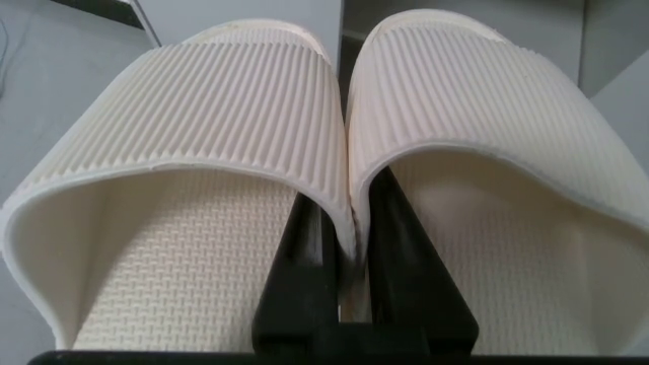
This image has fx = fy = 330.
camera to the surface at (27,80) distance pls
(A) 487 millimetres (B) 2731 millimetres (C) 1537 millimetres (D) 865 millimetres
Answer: (D)
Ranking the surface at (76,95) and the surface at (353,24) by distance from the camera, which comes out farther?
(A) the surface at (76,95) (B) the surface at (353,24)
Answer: (A)
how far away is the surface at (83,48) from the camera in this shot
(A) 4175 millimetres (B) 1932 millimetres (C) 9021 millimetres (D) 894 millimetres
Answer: (D)
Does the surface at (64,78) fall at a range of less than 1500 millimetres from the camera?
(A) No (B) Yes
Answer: (B)
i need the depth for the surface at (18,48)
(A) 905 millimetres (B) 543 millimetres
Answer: (A)
